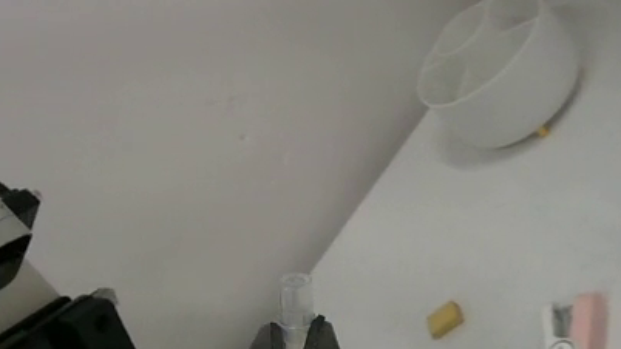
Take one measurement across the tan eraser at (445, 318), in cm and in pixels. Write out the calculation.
Real span ≈ 3.5 cm
Opposite edges: (429, 329), (460, 309)
Span in pixels = √((460 - 429)² + (329 - 309)²) = 37 px
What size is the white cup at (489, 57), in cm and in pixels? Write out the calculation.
Real span ≈ 14.1 cm
Opposite edges: (455, 19), (545, 120)
Span in pixels = √((545 - 455)² + (120 - 19)²) = 135 px
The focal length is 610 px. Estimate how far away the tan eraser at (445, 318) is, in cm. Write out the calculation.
Distance = focal length · real span / span in pixels = 610 · 3.5 / 37 = 57.7 cm
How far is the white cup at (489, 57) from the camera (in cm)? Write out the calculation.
Distance = focal length · real span / span in pixels = 610 · 14.1 / 135 = 63.7 cm
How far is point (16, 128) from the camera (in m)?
0.69
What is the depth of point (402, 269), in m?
0.67
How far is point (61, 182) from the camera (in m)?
0.72
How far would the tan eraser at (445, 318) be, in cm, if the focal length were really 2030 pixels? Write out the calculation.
Distance = focal length · real span / span in pixels = 2030 · 3.5 / 37 = 192.0 cm
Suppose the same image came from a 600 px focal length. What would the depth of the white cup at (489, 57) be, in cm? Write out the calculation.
Distance = focal length · real span / span in pixels = 600 · 14.1 / 135 = 62.7 cm
